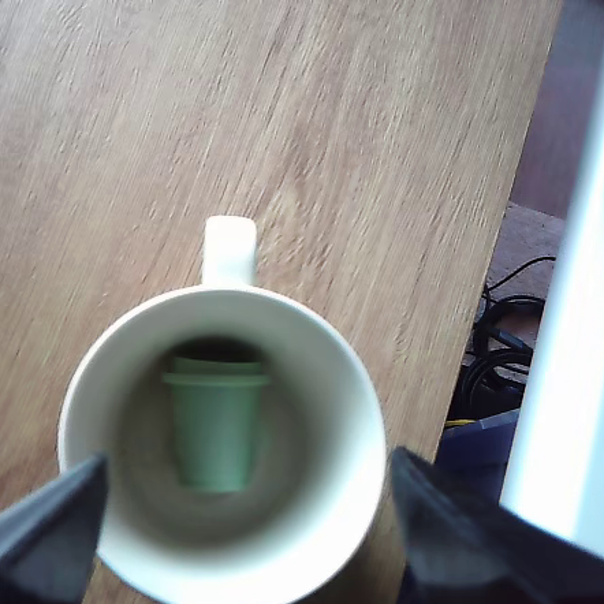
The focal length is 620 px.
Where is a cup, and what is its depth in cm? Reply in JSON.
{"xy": [339, 395], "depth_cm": 17.5}
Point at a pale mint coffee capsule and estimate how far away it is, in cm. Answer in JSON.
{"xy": [215, 429], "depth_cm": 20.3}
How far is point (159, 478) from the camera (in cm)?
22.0
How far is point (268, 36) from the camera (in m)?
0.267
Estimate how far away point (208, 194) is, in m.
0.252
